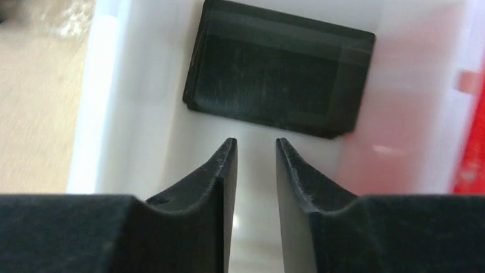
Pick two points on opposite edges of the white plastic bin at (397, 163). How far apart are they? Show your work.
Real size ≈ 21.1 cm
Edge pixels: (84, 72), (465, 133)
Apparent size = √((465 − 84)² + (133 − 72)²) = 386 px
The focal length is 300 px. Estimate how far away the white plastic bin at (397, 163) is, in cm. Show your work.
Distance = focal length × real size / apparent size = 300 × 21.1 / 386 = 16.4 cm
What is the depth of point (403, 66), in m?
0.159
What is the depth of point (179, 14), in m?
0.158
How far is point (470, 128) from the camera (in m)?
0.163
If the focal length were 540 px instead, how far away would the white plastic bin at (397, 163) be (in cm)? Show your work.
Distance = focal length × real size / apparent size = 540 × 21.1 / 386 = 29.5 cm
